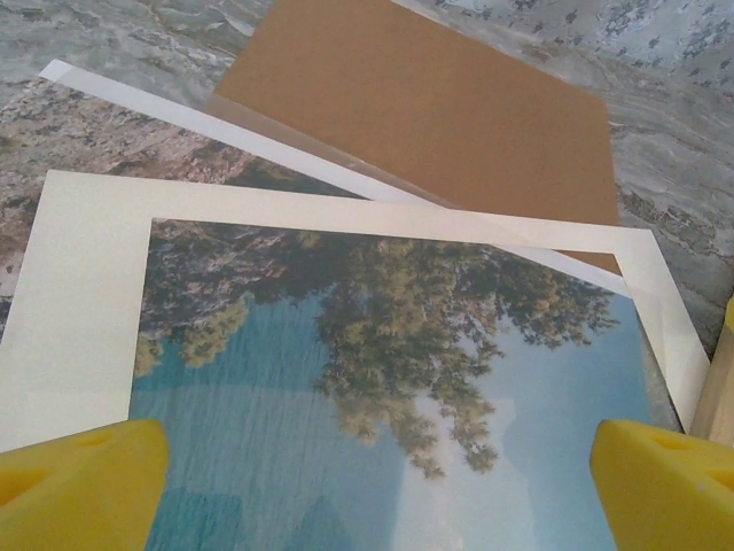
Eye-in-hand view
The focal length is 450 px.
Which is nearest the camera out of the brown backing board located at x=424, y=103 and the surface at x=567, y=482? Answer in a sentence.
Looking at the brown backing board located at x=424, y=103 and the surface at x=567, y=482, the camera sits closer to the surface at x=567, y=482.
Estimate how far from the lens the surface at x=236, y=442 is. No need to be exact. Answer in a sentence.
The depth of the surface at x=236, y=442 is 8 inches.
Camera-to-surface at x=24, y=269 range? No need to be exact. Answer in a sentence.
From the viewpoint of this photo, the surface at x=24, y=269 is 8 inches away.
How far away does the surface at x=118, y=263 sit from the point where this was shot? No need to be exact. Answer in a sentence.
The range from the camera to the surface at x=118, y=263 is 8 inches.
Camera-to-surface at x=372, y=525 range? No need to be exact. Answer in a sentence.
From where the picture was taken, the surface at x=372, y=525 is about 8 inches away.
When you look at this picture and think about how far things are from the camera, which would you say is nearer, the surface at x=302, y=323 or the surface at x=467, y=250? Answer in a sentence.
Looking at the surface at x=302, y=323 and the surface at x=467, y=250, the camera sits closer to the surface at x=302, y=323.
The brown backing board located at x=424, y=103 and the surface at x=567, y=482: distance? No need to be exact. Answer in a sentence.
The surface at x=567, y=482 lies at a distance from the brown backing board located at x=424, y=103 of about 11 inches.
